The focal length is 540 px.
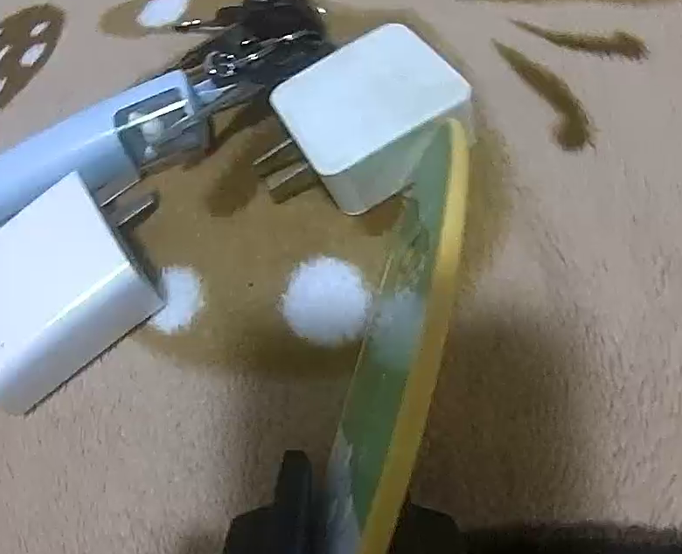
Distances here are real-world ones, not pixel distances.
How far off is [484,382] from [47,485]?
0.420ft

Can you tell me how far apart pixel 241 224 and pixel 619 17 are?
172 millimetres

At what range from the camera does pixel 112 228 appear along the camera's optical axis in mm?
152

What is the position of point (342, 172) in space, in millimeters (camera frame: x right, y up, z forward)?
(0, 29, 146)

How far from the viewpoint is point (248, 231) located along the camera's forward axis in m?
0.166

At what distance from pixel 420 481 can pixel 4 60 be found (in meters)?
0.303

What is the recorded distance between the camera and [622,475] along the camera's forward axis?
0.111 metres

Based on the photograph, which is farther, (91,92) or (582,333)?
(91,92)

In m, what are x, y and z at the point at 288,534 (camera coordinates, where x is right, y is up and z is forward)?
(-0.009, -0.044, 0.086)

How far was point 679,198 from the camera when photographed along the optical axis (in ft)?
0.463

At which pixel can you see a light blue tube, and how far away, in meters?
[36, 165], 0.167 meters

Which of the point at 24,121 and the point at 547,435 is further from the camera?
the point at 24,121

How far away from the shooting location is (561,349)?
0.422 ft

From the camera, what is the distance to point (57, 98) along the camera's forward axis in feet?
0.714

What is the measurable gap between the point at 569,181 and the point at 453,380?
0.071m

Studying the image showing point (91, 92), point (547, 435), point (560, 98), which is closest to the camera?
point (547, 435)

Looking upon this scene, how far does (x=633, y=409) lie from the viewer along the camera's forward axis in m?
0.117

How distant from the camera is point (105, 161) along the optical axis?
6.70 inches
